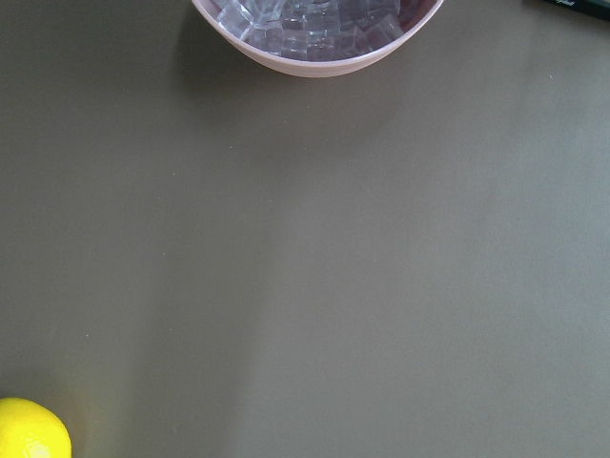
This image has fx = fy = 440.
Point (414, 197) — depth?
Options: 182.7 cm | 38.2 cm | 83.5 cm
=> 38.2 cm
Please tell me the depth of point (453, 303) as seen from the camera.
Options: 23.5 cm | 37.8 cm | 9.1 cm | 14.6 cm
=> 37.8 cm
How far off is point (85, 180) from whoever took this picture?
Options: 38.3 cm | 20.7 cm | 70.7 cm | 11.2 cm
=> 38.3 cm
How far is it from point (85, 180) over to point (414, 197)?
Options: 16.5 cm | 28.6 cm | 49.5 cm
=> 28.6 cm
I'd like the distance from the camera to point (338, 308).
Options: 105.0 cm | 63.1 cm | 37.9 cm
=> 37.9 cm
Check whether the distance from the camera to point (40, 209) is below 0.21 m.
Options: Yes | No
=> No
